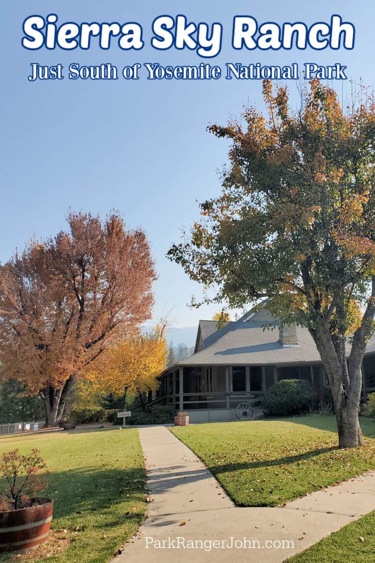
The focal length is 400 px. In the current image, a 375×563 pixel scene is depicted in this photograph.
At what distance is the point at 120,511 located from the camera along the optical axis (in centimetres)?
641

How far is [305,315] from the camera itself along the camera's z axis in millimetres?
10641

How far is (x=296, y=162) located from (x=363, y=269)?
11.1 ft

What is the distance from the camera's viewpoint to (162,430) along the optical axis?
61.4ft

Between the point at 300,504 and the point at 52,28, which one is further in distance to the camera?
the point at 52,28

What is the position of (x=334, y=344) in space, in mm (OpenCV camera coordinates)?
(4262, 1815, 11609)

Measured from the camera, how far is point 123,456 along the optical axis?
39.3 ft

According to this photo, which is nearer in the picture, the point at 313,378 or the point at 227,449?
the point at 227,449

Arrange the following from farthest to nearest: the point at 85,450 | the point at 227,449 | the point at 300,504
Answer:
the point at 85,450
the point at 227,449
the point at 300,504

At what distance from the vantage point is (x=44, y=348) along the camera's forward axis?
85.3 ft

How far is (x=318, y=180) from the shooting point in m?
9.80

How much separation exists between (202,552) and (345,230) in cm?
864

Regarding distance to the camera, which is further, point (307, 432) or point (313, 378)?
point (313, 378)

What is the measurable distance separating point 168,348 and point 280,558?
3754cm

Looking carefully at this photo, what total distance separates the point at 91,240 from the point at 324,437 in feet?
62.7

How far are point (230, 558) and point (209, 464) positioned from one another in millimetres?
5390

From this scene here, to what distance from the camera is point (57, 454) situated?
1323 cm

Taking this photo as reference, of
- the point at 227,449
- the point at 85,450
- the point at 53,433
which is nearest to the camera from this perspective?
the point at 227,449

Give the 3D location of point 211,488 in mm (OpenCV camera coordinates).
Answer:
(457, 3909, 7578)

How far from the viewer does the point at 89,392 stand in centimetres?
3466

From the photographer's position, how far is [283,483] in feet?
24.5

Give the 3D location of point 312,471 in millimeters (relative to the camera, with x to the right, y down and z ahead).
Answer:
(2633, 3992, 8406)

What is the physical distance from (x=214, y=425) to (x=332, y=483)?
1253 cm
